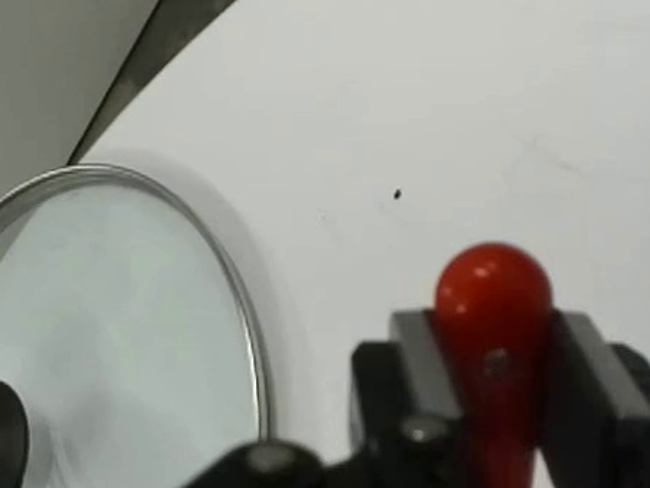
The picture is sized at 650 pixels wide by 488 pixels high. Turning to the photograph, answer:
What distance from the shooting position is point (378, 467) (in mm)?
122

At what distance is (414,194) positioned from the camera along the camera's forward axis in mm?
340

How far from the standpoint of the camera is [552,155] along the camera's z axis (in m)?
0.312

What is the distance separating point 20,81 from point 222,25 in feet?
4.105

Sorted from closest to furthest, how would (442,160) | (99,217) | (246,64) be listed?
(442,160) → (246,64) → (99,217)

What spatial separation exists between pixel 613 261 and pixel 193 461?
0.529 feet

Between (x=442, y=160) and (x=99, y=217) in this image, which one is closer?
(x=442, y=160)

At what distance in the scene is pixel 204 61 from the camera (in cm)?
42.1

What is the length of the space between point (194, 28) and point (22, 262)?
1.199 meters

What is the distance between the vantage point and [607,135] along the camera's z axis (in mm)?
303

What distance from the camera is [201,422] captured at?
1.207 ft

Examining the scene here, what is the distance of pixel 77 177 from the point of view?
44.2 cm

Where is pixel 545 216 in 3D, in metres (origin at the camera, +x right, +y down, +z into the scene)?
(0.063, -0.008, 0.309)

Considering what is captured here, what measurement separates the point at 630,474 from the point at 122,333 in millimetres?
304

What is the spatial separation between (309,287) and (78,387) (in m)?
0.115

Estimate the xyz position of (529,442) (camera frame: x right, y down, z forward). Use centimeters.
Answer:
(3.1, 3.0, 16.3)

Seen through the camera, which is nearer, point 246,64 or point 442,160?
point 442,160

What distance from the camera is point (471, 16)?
343mm

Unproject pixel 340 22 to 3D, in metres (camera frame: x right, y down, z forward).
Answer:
(0.005, -0.079, 0.380)

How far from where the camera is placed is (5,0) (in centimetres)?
151.5

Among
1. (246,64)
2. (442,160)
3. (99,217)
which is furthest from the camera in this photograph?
(99,217)

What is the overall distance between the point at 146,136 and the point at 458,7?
0.148 metres

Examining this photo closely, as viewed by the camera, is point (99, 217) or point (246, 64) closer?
point (246, 64)
